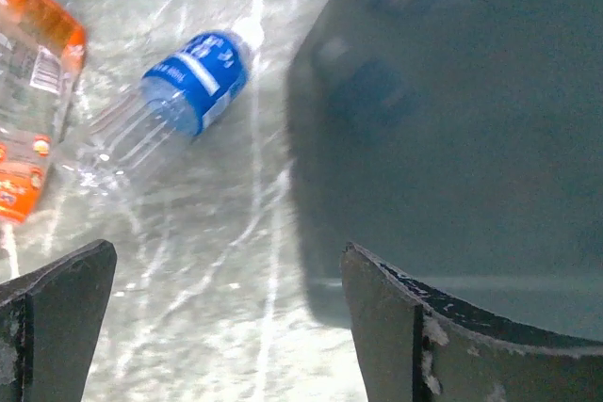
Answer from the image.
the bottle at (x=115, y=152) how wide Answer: 6.7 centimeters
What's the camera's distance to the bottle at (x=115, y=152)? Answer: 33.9 centimeters
